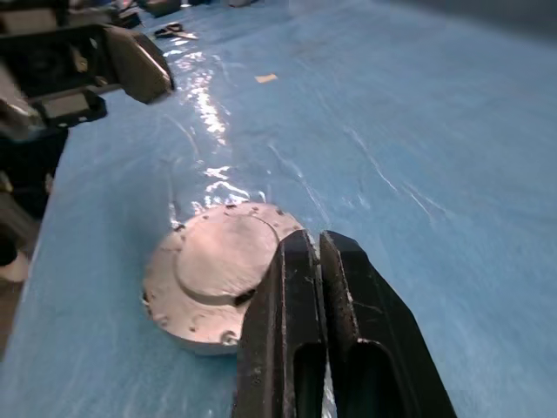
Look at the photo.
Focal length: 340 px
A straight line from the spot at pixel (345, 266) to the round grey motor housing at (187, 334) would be 4.7 inches long.
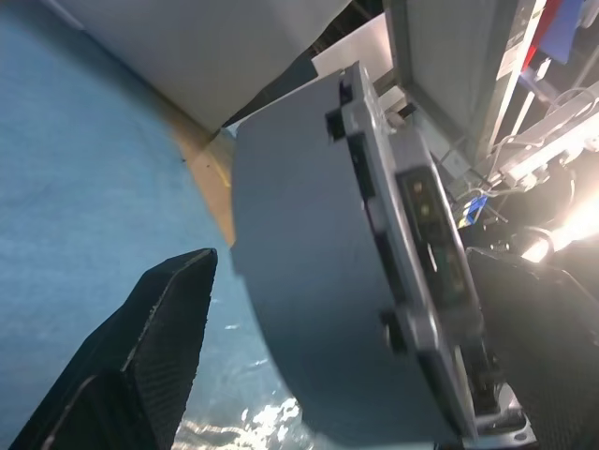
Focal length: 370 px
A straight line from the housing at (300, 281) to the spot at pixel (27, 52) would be 14.6 inches long.
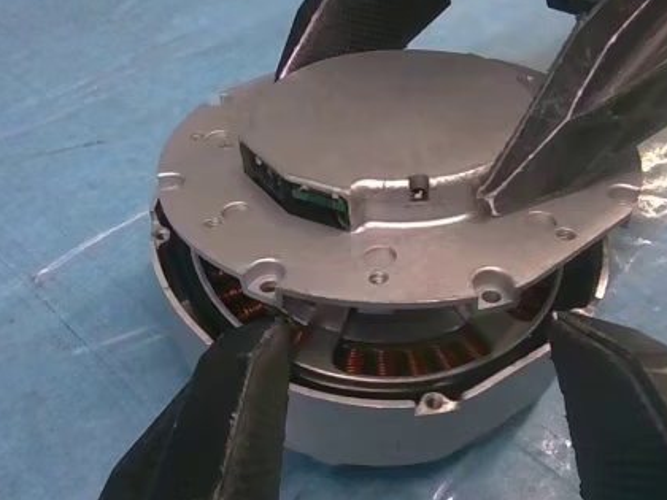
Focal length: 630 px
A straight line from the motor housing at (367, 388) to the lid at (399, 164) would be 1.6 inches long.
